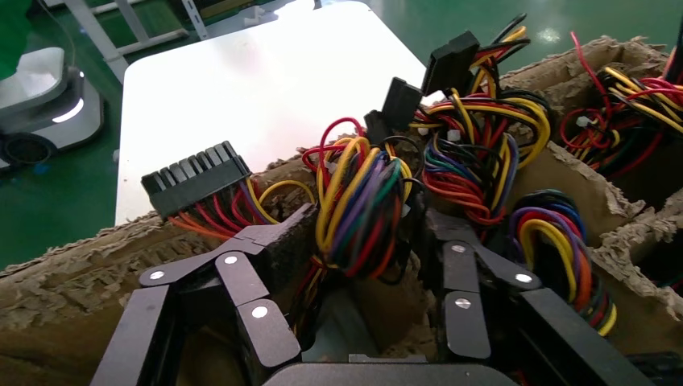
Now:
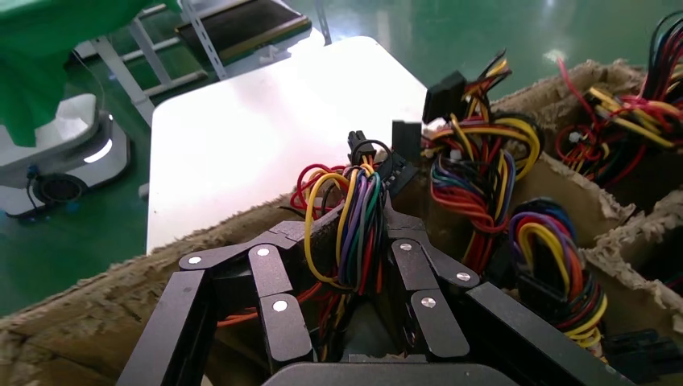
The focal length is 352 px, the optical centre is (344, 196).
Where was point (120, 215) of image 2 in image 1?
[93, 179]
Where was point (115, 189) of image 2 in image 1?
[88, 152]
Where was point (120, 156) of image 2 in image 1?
[93, 117]
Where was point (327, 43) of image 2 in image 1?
[317, 6]
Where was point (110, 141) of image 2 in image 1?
[81, 100]
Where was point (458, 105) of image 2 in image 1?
[464, 76]
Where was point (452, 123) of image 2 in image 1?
[453, 98]
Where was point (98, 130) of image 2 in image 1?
[67, 88]
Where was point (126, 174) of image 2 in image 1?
[99, 136]
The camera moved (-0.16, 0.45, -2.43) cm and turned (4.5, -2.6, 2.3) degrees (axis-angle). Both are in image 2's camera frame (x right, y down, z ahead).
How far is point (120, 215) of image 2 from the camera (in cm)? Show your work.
Match in image 1: (93, 179)
Lens distortion: small
Corrected for the turn = (93, 179) rotated by (-4.5, 2.6, -2.3) degrees = (116, 216)
Parallax in x = 116 - 120 = -4 px, too small to triangulate
Depth: about 156.6 cm
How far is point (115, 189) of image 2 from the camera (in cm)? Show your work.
Match in image 1: (88, 152)
Lens distortion: small
Corrected for the turn = (88, 152) rotated by (-4.5, 2.6, -2.3) degrees = (112, 190)
Parallax in x = 112 - 115 = -3 px, too small to triangulate
Depth: about 169.3 cm
